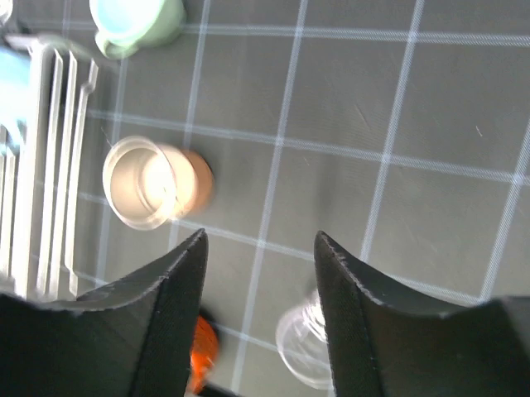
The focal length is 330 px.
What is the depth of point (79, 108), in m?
0.417
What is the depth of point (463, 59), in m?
0.271
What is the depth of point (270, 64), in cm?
32.8
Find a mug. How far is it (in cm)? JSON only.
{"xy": [129, 25], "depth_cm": 34.2}
